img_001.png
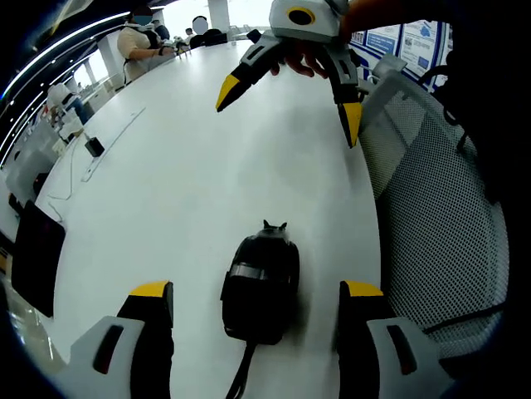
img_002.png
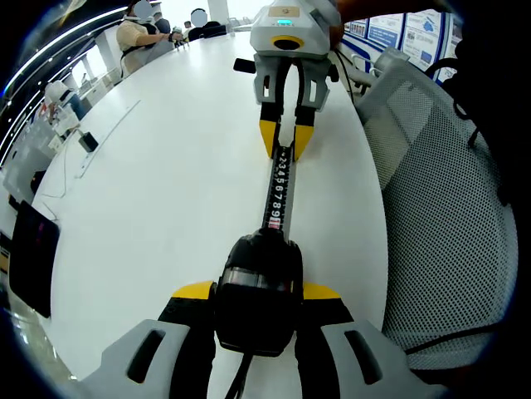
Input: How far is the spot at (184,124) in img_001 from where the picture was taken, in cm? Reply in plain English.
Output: 33.2 cm or so.
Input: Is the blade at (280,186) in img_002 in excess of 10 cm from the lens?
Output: yes
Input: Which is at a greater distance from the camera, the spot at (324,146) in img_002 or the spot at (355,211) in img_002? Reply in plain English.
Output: My answer is the spot at (324,146) in img_002.
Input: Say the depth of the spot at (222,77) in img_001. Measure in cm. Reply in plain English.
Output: That's 48.3 cm.
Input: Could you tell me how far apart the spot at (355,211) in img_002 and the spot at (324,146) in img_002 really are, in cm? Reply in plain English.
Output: Roughly 10.9 cm.
